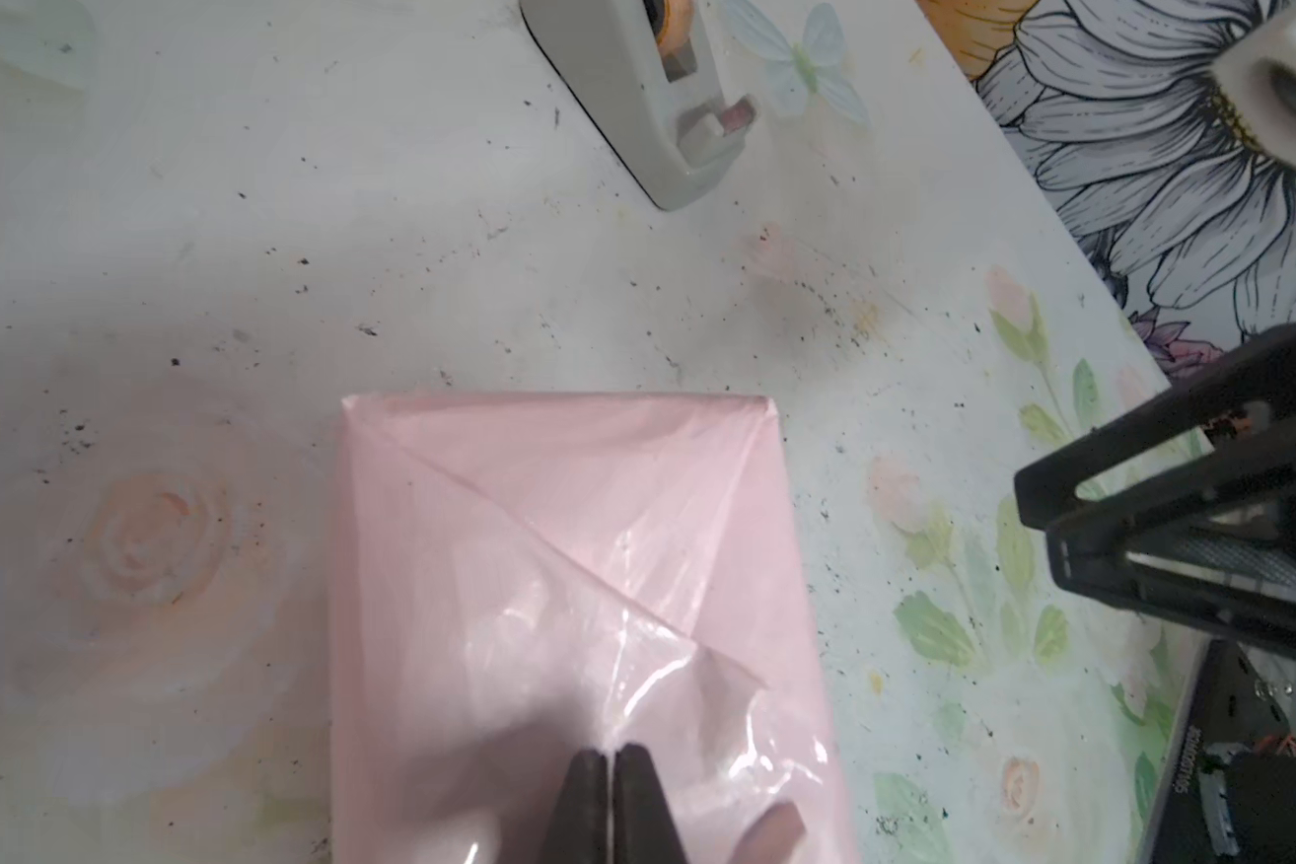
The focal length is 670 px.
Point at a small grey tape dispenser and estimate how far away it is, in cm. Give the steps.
Location: (632, 47)
Edges: (573, 95), (700, 10)
Size in the image = √((700 − 573)² + (95 − 10)²) = 153 px
Real size ≈ 6.4 cm
Depth = focal length × real size / size in the image = 670 × 6.4 / 153 = 28.0 cm
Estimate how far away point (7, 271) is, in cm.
19.3
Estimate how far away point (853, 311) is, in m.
0.360
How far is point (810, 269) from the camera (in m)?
0.353
